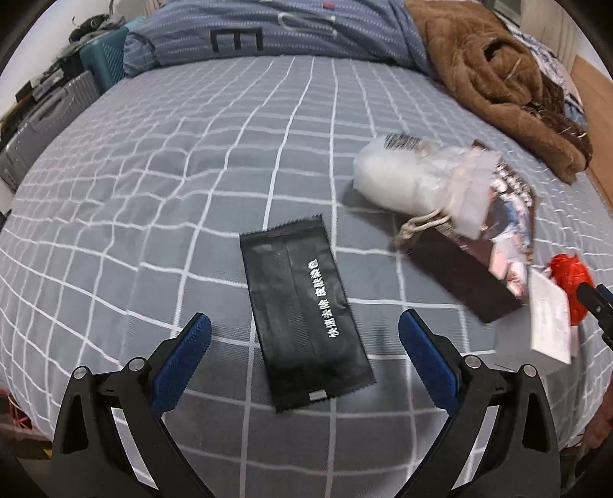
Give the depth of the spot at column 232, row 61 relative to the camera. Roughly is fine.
The spot at column 232, row 61 sits about 0.46 m away.
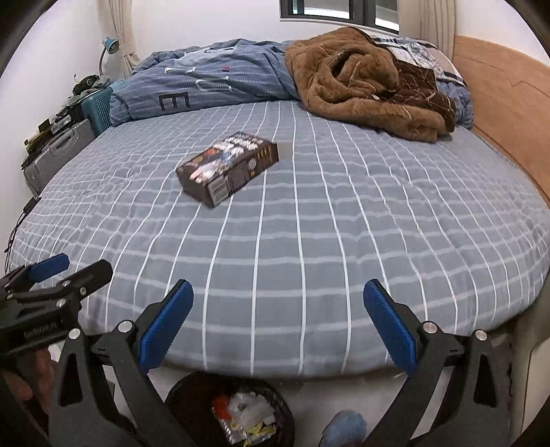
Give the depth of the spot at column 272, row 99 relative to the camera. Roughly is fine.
The spot at column 272, row 99 sits about 0.79 m away.
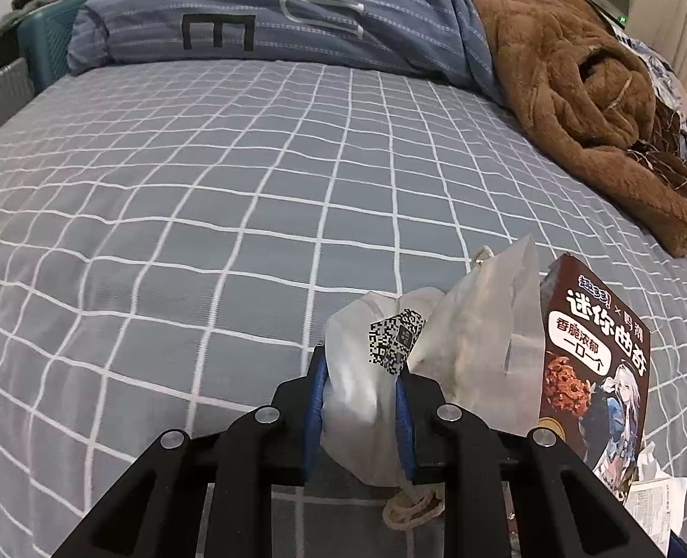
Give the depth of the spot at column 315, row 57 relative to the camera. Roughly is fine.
The spot at column 315, row 57 sits about 0.47 m away.
